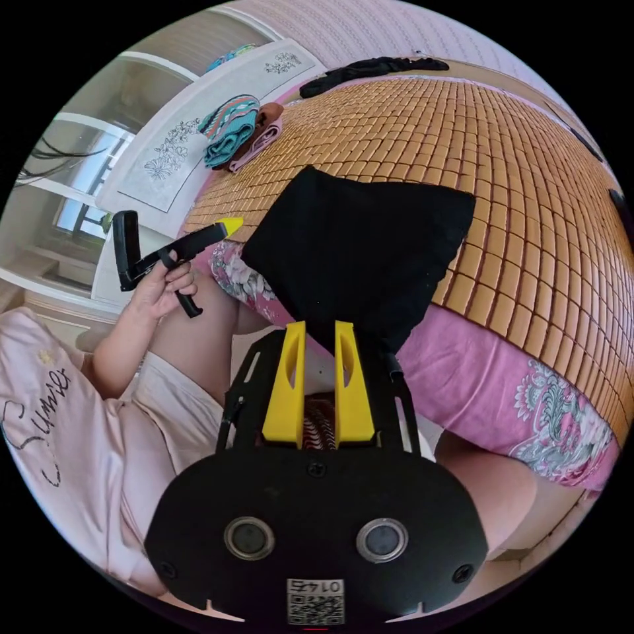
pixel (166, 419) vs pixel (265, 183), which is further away pixel (265, 183)
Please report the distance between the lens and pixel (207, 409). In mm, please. 285
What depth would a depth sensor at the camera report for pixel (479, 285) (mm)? 145
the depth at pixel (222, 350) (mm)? 401
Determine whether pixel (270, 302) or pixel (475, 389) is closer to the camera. pixel (475, 389)
